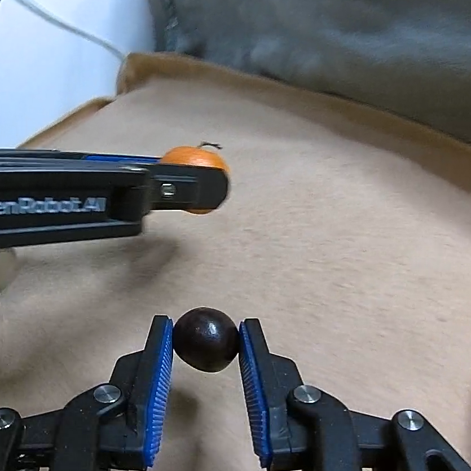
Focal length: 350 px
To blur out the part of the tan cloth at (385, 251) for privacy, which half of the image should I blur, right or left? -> right
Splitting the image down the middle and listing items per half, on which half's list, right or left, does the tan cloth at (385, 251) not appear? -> left
